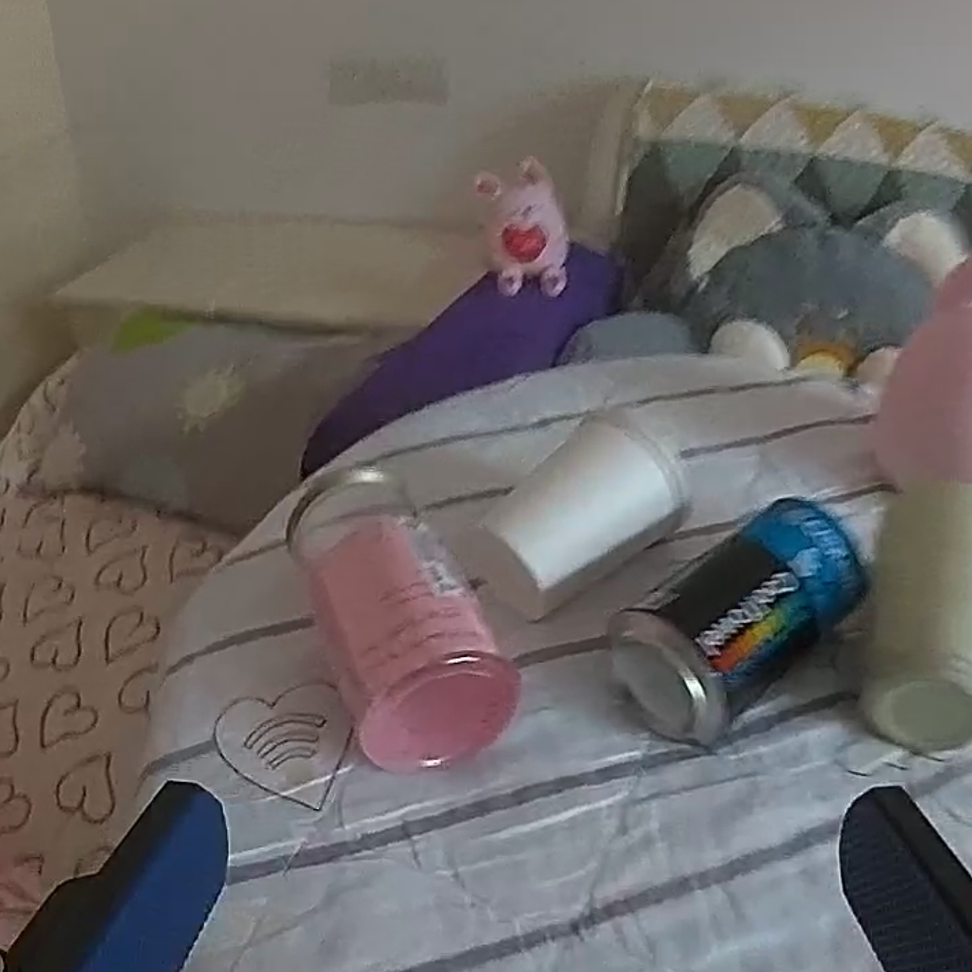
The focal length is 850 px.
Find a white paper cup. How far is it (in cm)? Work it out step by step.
Pixel: (593, 515)
Endpoints: (531, 472), (621, 565)
Span in the image = √((621 − 531)² + (565 − 472)²) = 129 px
Actual span ≈ 6.0 cm
Depth = focal length × actual span / span in the image = 850 × 6.0 / 129 = 39.5 cm
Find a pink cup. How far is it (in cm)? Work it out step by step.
Pixel: (415, 631)
Endpoints: (323, 644), (471, 589)
Span in the image = √((471 − 323)² + (644 − 589)²) = 158 px
Actual span ≈ 6.2 cm
Depth = focal length × actual span / span in the image = 850 × 6.2 / 158 = 33.4 cm
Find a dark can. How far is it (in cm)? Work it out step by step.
Pixel: (744, 624)
Endpoints: (699, 558), (783, 671)
Span in the image = √((783 − 699)² + (671 − 558)²) = 141 px
Actual span ≈ 5.7 cm
Depth = focal length × actual span / span in the image = 850 × 5.7 / 141 = 34.4 cm
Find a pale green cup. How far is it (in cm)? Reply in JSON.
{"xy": [942, 624], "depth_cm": 30.5}
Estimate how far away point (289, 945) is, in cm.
27.6
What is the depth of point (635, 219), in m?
1.10
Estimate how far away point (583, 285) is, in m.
1.04
